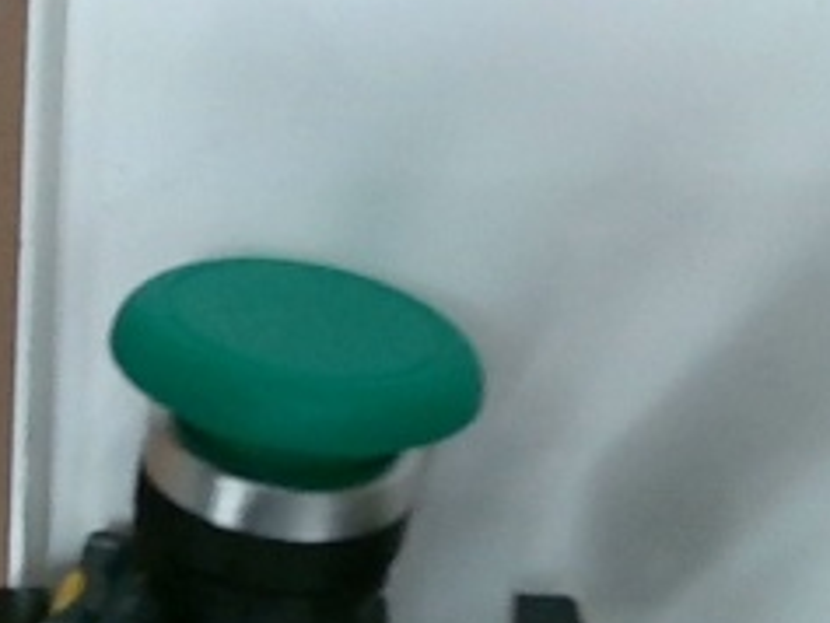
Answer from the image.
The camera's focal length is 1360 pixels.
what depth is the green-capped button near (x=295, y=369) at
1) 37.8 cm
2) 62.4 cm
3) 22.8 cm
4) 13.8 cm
4
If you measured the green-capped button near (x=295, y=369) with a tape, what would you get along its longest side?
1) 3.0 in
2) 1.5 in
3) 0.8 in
2
